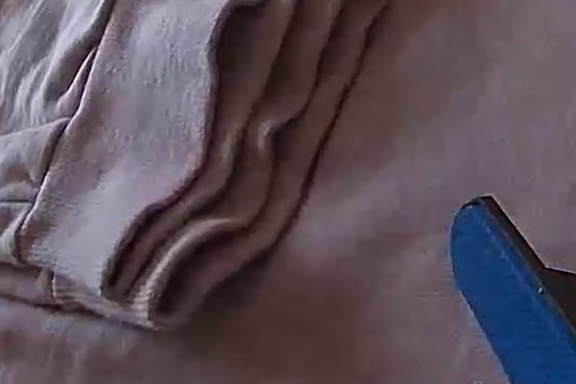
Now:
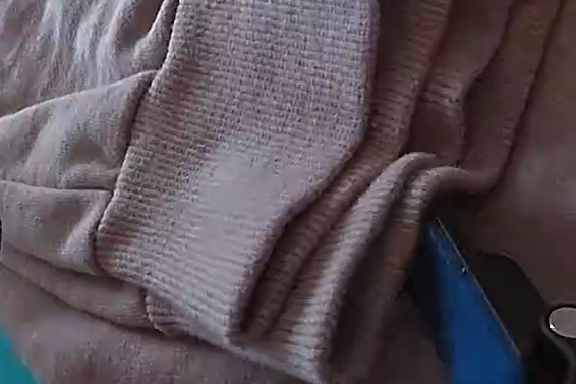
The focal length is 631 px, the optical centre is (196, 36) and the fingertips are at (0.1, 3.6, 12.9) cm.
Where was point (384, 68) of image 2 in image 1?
[219, 117]
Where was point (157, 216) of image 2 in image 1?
[64, 220]
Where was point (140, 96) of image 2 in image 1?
[58, 135]
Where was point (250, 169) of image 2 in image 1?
[128, 185]
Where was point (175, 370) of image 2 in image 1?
[68, 334]
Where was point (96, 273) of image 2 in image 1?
[18, 263]
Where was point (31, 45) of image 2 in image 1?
out of view
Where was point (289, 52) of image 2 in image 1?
[159, 105]
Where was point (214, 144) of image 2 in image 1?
[106, 169]
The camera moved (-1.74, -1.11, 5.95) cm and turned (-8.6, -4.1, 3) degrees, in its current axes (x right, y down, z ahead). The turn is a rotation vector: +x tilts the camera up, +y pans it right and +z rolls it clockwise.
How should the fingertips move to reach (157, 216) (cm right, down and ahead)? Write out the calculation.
Match in image 1: (64, 220)
Lens distortion: small
With the camera's turn undone = (64, 220) rotated by (8.6, 4.1, -3) degrees = (121, 124)
Parallax in y = 124 - 216 = -92 px
Pixels from centre = 124 - 36 = 88 px
Depth = (focal length * move down - pixels from centre * move ahead) / parallax = (631 * (-1.11) - 88 * 5.95) / (-92) = (-700.41 - 523.6) / (-92) = -1224.01 / (-92) = 13.3 cm
Right of the camera = (x - centre x) * depth / focal length = (157 - 196) * 13.3 / 631 = -0.8 cm
Down from the camera = (y - centre y) * depth / focal length = (216 - 36) * 13.3 / 631 = 3.8 cm
From the fingertips = (right, down, depth) - fingertips = (-0.8, 3.8, 13.3) - (0.1, 3.6, 12.9) = (-0.9, 0.2, 0.4) cm
If I closed now, would that point be between the fingertips? yes
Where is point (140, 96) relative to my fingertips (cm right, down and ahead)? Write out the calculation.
Match in image 1: (58, 135)
Lens distortion: small
With the camera's turn undone = (58, 135) rotated by (8.6, 4.1, -3) degrees = (109, 45)
Parallax in y = 45 - 96 = -51 px
Pixels from centre = 45 - 36 = 9 px
Depth = (focal length * move down - pixels from centre * move ahead) / parallax = (631 * (-1.11) - 9 * 5.95) / (-51) = (-700.41 - 53.55) / (-51) = -753.96 / (-51) = 14.8 cm
Right of the camera = (x - centre x) * depth / focal length = (140 - 196) * 14.8 / 631 = -1.3 cm
Down from the camera = (y - centre y) * depth / focal length = (96 - 36) * 14.8 / 631 = 1.4 cm
From the fingertips = (right, down, depth) - fingertips = (-1.3, 1.4, 14.8) - (0.1, 3.6, 12.9) = (-1.4, -2.2, 1.9) cm
If I closed now, would that point be between the fingertips? no
